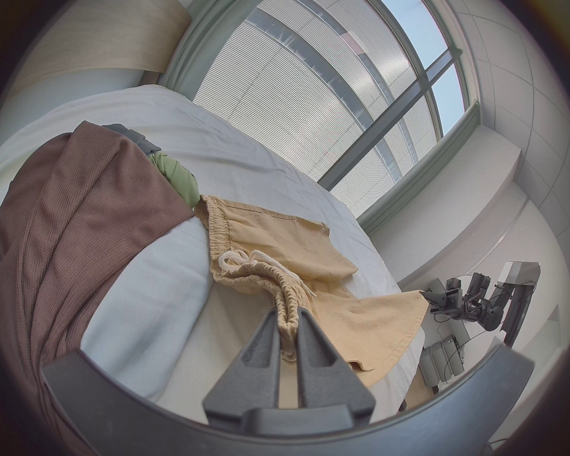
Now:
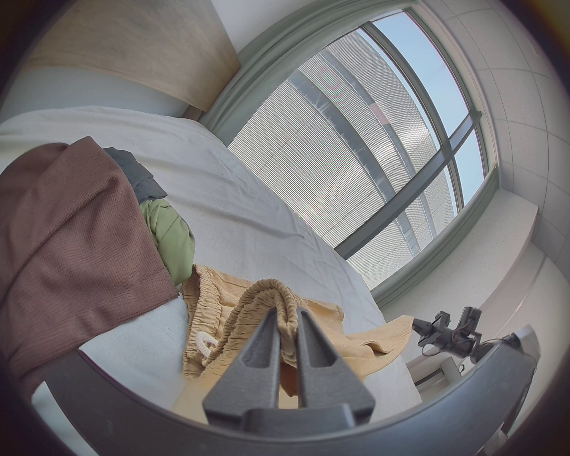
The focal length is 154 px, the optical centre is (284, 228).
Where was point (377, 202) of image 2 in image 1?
[356, 132]
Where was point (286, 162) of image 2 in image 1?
[256, 103]
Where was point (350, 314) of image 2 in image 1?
[336, 232]
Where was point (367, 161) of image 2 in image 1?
[344, 93]
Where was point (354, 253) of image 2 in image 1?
[336, 184]
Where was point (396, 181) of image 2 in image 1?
[376, 112]
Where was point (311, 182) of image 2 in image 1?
[285, 118]
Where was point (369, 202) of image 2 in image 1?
[348, 134]
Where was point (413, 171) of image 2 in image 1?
[392, 100]
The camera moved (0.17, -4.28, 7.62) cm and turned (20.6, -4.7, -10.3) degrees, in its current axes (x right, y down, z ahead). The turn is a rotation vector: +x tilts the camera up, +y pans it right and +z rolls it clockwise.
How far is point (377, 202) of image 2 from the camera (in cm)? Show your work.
In image 1: (356, 132)
Lens distortion: too large to triangulate
Estimated depth ≈ 128.5 cm
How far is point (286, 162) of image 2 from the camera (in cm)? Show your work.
In image 1: (256, 103)
Lens distortion: too large to triangulate
Estimated depth ≈ 108.0 cm
